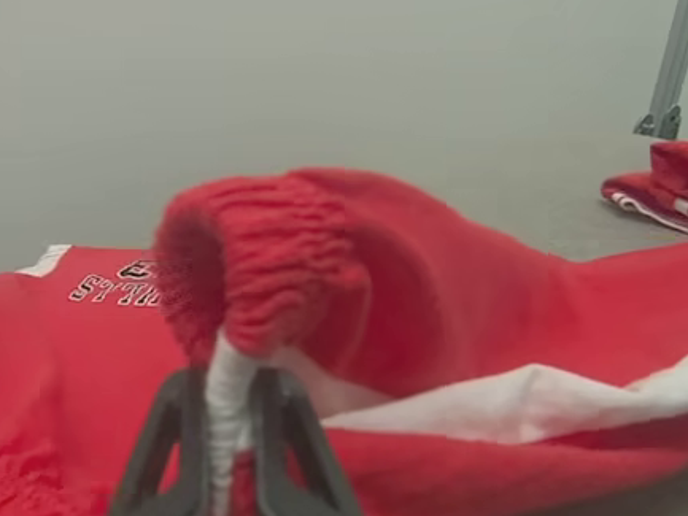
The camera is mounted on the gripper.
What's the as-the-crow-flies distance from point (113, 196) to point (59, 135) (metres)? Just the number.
0.078

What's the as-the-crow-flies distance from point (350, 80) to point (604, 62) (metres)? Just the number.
0.421

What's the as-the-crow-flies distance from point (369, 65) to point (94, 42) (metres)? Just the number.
0.305

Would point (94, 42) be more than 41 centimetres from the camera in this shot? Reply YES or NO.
YES.

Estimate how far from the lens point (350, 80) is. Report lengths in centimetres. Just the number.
83.9

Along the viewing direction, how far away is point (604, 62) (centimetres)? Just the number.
109.1

